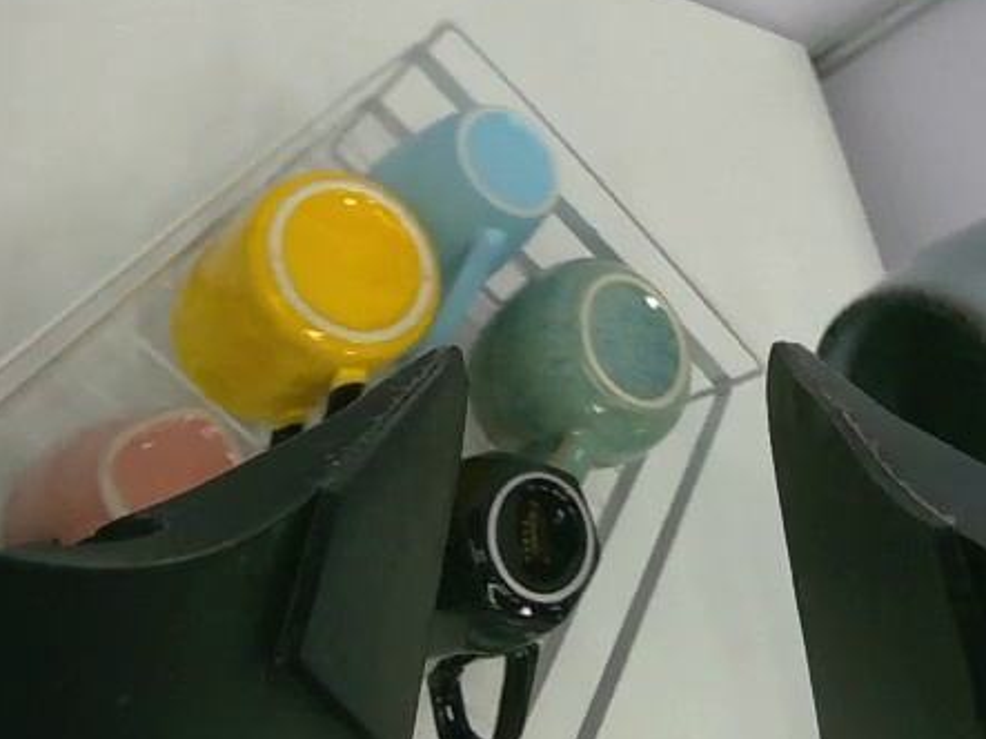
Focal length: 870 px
- State whether the light blue mug at pixel 475,174 appears left or right of the gripper.
A) right
B) left
- B) left
- how much further forward from the fingertips to the light blue mug at pixel 475,174
A) 33.6 cm
B) 60.1 cm
C) 18.8 cm
- C) 18.8 cm
- how much do we shift the wrist sideways to center the fingers on the teal-green mug at pixel 579,370
- left by 1.5 cm
- Tell me whether the jaws would still fall short of the teal-green mug at pixel 579,370 once pushed 20 cm along their axis.
A) Yes
B) No
- B) No
- Q: how far are the fingertips from the yellow mug at pixel 317,288?
A) 12.6 cm
B) 20.9 cm
- B) 20.9 cm
